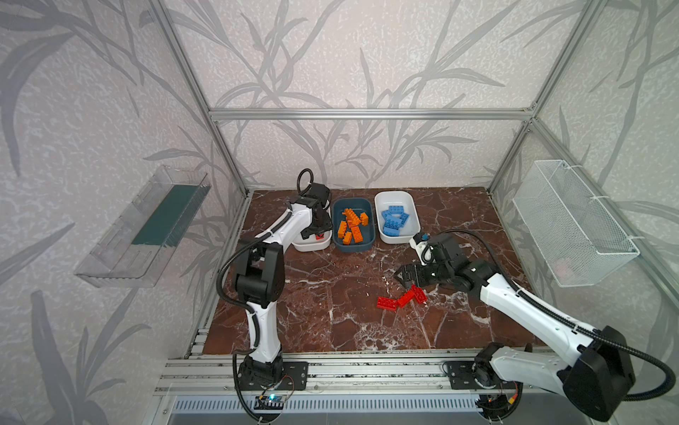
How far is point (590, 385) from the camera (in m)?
0.40
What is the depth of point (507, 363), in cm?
59.4
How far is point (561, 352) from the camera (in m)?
0.44
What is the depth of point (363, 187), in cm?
126.9
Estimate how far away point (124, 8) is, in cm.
63.9
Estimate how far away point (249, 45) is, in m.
0.81
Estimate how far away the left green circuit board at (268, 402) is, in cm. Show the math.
True size ≈ 7.9 cm
Edges: (254, 402), (283, 402)
Apparent size = 283 − 254 = 29 px
Focal length ≈ 260 px
Depth = focal length × true size / apparent size = 260 × 7.9 / 29 = 70.8 cm
